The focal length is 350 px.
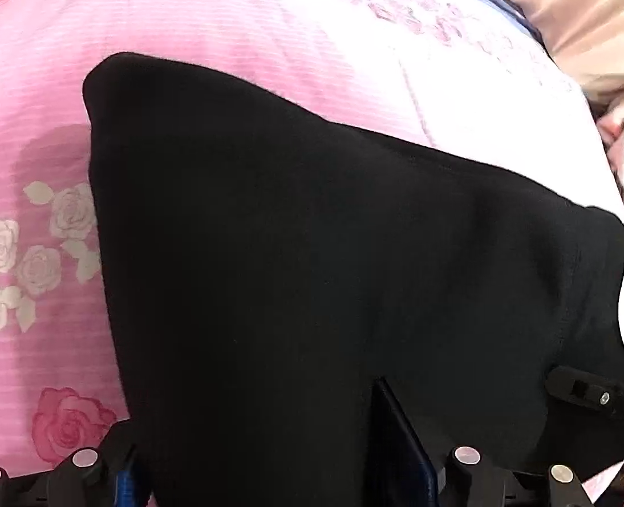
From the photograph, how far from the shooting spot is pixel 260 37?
206 millimetres

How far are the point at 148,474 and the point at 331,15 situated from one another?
1.046ft

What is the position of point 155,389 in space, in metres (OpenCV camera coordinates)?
(-0.041, 0.035, 0.081)

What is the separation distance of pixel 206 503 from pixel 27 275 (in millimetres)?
116

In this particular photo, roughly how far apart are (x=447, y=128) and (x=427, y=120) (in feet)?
0.068

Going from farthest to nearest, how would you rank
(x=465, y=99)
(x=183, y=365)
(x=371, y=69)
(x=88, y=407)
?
(x=465, y=99) > (x=371, y=69) > (x=88, y=407) > (x=183, y=365)

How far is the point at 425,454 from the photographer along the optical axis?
2.85 inches

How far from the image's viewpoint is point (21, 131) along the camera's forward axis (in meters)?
0.126

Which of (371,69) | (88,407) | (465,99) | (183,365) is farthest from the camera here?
(465,99)

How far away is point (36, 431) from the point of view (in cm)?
9.4

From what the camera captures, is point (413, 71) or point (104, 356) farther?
point (413, 71)

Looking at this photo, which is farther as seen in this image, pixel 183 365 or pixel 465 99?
pixel 465 99

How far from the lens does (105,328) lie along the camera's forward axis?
121mm

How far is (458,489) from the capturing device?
0.203 feet

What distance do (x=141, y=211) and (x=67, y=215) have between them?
0.062 metres

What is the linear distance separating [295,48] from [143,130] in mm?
151

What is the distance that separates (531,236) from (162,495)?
0.211 metres

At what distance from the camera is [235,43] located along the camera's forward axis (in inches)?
7.70

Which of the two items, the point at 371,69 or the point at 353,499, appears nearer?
the point at 353,499

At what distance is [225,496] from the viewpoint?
0.236 ft

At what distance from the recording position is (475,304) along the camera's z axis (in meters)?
0.156

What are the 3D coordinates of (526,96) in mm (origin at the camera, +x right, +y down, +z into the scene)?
(279, -210, 364)

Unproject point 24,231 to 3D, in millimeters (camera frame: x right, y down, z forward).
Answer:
(-122, -14, 116)
